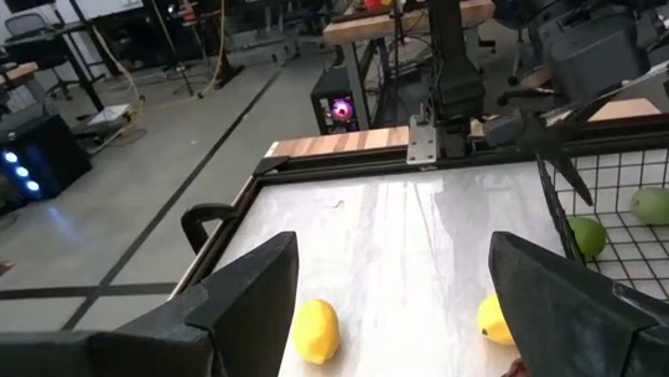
Compare the surface at x=252, y=267 with the surface at x=108, y=106: which one is closer to the camera?
=> The surface at x=252, y=267.
What's the camera's distance to the surface at x=105, y=204? I need it in feet. Roughly is fine. Say it as you would aloud.
=> Nine feet.
in the picture how much farther away the surface at x=146, y=182 is than the surface at x=437, y=32
I need it in feet. Roughly is fine. Say it as you would aloud.
=> Eight feet.
Distance of the surface at x=105, y=204 relative to the surface at x=146, y=182? I need it in feet. Roughly is fine. Say it as you would aloud.
=> One foot.
Work out how far the surface at x=156, y=37 is from the camera's viewpoint. I need it in feet. Roughly is fine. Say it as you would aloud.
=> Sixteen feet.
How far apart are the surface at x=156, y=37 and the surface at x=550, y=279 in real space, point to point? I need it in feet. Roughly is fine. Say it as you would aloud.
=> Nineteen feet.
Can you estimate how far the surface at x=252, y=267 is from the surface at x=437, y=32? I need it in feet. Roughly is fine. Say it as you would aloud.
=> Two feet.
